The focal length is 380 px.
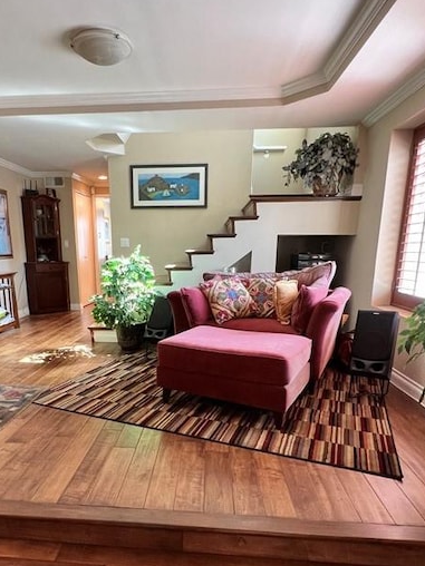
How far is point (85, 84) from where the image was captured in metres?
3.39

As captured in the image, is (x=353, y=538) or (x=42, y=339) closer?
(x=353, y=538)

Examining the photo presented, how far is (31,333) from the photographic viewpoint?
474 cm

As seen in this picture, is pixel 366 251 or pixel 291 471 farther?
pixel 366 251

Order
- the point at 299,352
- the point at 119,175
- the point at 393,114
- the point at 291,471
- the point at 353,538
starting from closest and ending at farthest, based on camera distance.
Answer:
the point at 353,538
the point at 291,471
the point at 299,352
the point at 393,114
the point at 119,175

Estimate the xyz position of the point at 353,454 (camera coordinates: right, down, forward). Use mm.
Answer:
(722, 907, 1939)

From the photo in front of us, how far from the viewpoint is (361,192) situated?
4.08m

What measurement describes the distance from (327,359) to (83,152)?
4.00m

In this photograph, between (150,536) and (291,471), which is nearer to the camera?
(150,536)

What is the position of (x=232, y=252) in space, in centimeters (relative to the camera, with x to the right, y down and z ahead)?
(19, -28, 435)

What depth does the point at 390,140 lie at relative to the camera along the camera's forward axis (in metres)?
3.55

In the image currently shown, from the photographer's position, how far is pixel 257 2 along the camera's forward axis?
2.45 meters

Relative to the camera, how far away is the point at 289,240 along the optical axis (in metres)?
5.12

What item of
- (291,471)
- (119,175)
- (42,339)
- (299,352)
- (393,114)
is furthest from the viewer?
(119,175)

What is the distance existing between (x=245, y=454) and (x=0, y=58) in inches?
125

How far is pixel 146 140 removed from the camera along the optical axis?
530cm

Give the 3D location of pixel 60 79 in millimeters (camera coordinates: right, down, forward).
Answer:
(-1257, -1602, 3280)

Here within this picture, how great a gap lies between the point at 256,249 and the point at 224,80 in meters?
1.60

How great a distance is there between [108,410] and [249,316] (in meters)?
1.38

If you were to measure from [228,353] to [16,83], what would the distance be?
2.87 metres

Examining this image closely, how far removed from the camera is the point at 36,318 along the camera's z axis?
232 inches

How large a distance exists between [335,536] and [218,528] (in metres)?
0.44

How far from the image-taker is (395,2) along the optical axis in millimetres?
2226
